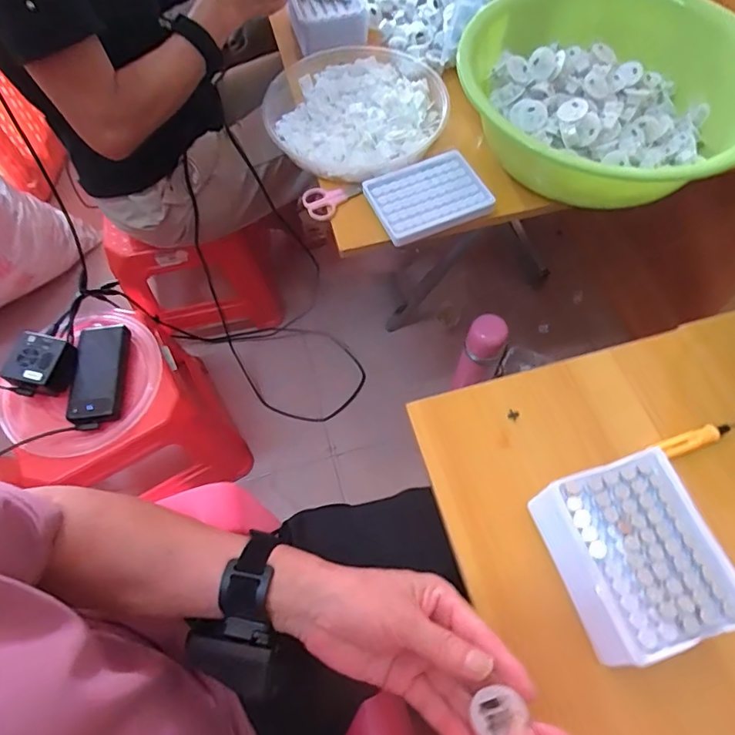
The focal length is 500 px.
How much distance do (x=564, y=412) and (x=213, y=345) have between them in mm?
776

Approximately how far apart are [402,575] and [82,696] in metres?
0.198

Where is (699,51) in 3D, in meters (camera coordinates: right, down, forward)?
(0.372, -0.355, 0.564)

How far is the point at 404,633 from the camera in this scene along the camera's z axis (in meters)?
0.318

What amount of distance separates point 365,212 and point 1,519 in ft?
1.491

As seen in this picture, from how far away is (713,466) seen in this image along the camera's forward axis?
0.454 meters

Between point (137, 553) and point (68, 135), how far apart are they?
520mm

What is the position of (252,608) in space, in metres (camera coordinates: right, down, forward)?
(-0.081, 0.169, 0.353)

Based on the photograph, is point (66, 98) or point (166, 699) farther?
point (66, 98)

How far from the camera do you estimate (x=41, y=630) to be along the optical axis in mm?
285

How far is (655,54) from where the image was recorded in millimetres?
581

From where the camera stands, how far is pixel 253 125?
727 mm

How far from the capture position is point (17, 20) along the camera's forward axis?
44.0cm

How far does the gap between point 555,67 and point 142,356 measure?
659 mm

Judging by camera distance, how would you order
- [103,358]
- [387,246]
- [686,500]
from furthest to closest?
[387,246], [103,358], [686,500]

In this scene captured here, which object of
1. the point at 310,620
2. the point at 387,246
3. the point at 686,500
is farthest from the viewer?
the point at 387,246

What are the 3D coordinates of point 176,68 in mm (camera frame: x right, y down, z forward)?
(-210, -329, 553)

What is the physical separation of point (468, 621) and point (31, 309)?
3.412 ft

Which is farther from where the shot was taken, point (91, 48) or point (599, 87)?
point (599, 87)

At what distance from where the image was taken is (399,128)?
617 mm

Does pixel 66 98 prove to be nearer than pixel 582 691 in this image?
No

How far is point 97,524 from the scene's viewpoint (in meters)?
0.363

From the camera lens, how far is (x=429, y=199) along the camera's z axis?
22.77 inches
